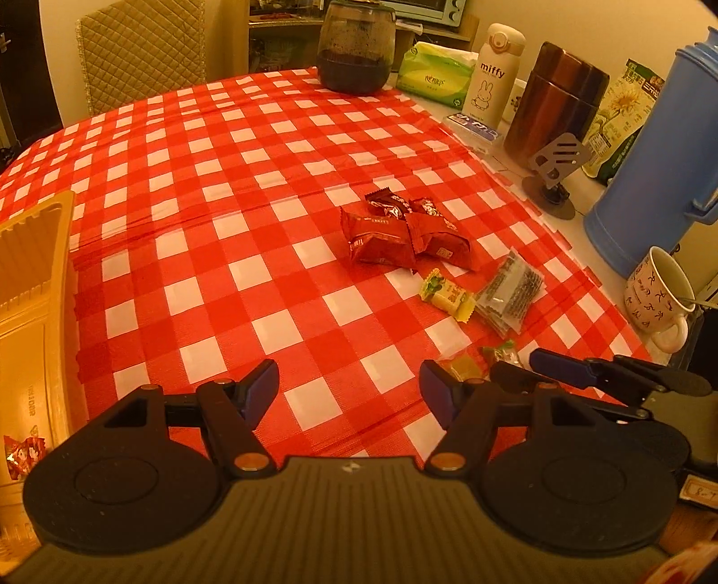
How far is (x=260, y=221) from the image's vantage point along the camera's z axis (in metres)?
0.286

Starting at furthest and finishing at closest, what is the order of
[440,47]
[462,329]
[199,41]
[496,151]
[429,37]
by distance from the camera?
[429,37], [199,41], [440,47], [496,151], [462,329]

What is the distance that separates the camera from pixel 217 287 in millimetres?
239

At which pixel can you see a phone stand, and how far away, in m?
(554, 180), 0.340 m

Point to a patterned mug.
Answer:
(658, 296)

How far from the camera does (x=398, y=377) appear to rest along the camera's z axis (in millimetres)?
216

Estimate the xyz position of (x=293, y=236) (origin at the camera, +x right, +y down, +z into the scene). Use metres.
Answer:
(-0.048, -0.039, 0.280)

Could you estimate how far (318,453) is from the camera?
179 millimetres

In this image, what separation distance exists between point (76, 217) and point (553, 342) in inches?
19.02

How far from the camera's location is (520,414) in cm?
8.3

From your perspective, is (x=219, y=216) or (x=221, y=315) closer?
(x=221, y=315)

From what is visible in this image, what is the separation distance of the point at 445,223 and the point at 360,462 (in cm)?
24.9

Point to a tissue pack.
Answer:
(433, 73)

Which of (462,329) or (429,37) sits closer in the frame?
(462,329)

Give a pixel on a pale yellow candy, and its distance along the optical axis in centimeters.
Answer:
(462, 365), 21.7 centimeters

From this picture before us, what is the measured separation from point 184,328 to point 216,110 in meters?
0.353

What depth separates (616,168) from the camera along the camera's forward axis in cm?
42.5

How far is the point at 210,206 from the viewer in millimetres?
290

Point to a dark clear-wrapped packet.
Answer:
(512, 290)

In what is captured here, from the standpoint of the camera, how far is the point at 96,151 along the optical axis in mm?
336

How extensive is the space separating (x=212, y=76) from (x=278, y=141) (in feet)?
3.438

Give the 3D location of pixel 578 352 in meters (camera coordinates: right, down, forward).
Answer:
(0.205, 0.062, 0.243)

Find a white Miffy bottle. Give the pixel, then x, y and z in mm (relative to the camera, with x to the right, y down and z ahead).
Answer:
(493,76), at (221, -315, 404)
